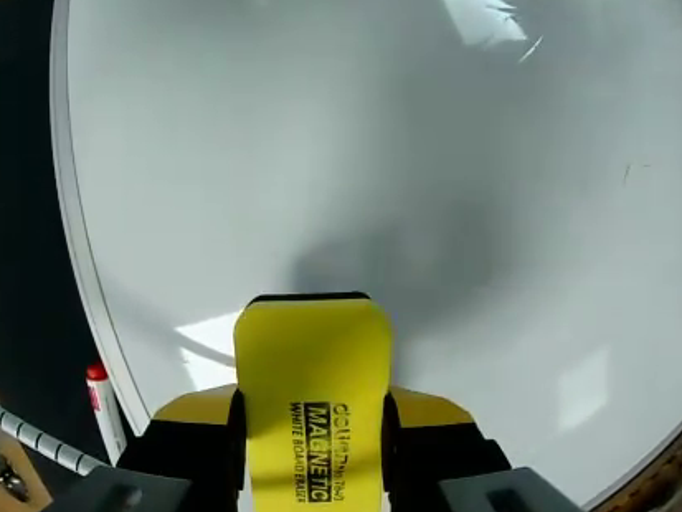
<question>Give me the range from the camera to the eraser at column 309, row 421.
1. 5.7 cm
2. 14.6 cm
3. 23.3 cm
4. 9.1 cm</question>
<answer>4.</answer>
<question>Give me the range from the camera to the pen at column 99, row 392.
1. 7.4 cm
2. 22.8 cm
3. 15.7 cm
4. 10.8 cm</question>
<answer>3.</answer>
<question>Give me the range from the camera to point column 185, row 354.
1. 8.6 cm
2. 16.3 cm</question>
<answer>2.</answer>
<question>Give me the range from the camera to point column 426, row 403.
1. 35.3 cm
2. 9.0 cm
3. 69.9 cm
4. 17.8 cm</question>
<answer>2.</answer>
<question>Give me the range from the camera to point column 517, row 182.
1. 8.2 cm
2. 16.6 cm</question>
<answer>2.</answer>
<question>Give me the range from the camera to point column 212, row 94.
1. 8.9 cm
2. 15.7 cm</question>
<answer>2.</answer>
